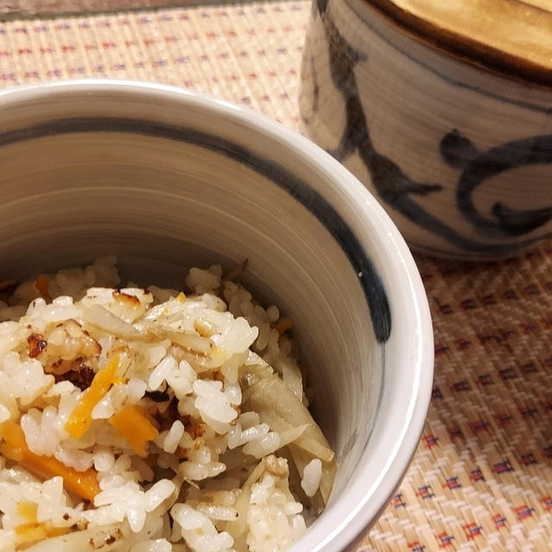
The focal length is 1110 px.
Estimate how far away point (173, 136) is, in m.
0.27
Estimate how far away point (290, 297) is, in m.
0.28
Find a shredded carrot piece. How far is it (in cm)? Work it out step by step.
Position in the image: (91, 399)
Edges: (70, 435), (117, 356)
Size in pixels = sqrt((117 - 70)**2 + (435 - 356)**2) = 92 px
Real size ~ 2.0 cm
Depth = focal length * real size / size in pixels = 1110 * 2.0 / 92 = 24.1 cm
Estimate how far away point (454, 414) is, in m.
0.32
